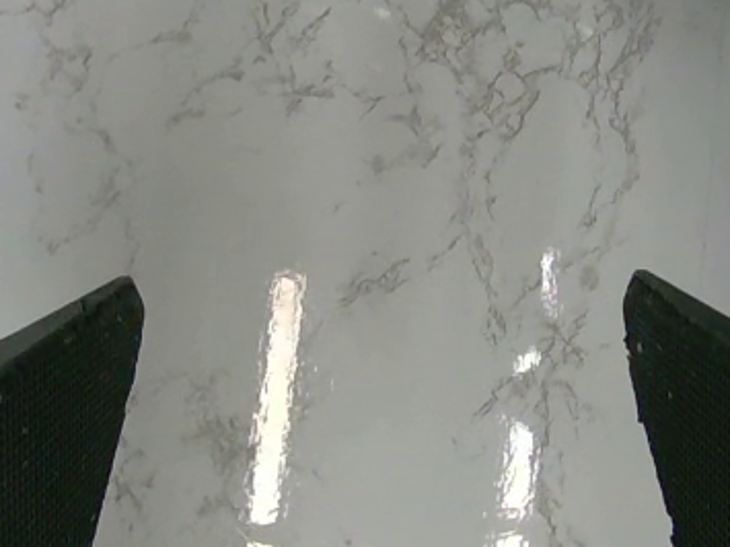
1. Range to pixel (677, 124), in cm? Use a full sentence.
The distance from the camera to pixel (677, 124) is 44.2 cm.
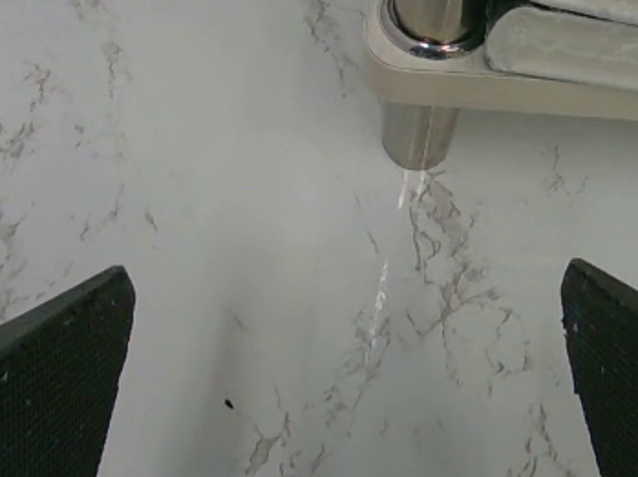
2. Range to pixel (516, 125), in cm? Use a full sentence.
The distance from the camera to pixel (516, 125) is 25.0 cm.
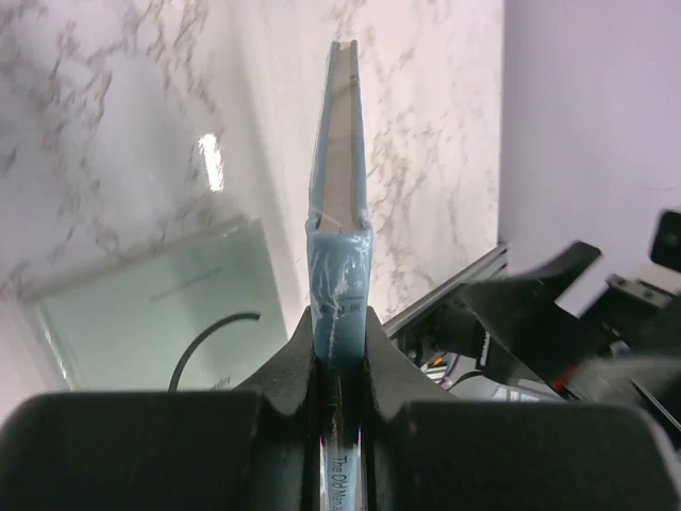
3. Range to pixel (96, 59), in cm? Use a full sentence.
The distance from the camera to pixel (96, 59) is 22.4 cm.
